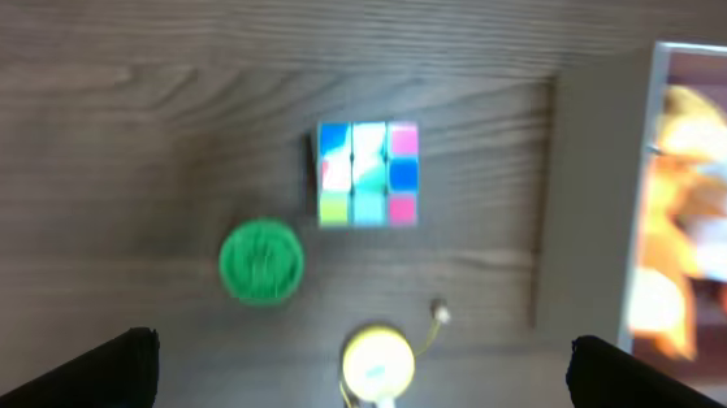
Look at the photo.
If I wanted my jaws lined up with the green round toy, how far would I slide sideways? Left 64 millimetres.
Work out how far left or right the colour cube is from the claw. Right 2 millimetres.
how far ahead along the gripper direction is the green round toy 150 millimetres.
